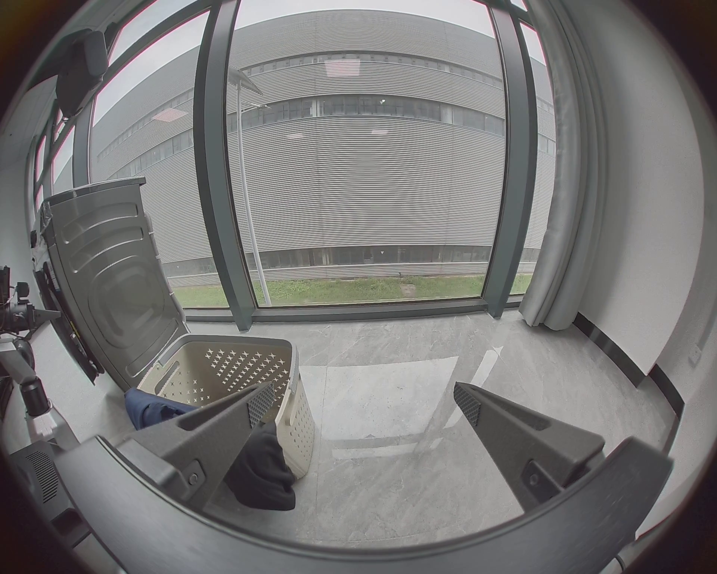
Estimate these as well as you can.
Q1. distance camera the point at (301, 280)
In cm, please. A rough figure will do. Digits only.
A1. 105

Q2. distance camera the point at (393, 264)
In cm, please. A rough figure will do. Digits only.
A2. 104

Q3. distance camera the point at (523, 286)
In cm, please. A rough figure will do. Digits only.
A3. 109

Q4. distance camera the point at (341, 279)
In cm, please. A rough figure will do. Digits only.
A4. 106

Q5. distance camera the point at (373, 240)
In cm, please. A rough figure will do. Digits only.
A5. 97

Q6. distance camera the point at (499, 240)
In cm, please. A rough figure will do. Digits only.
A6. 96

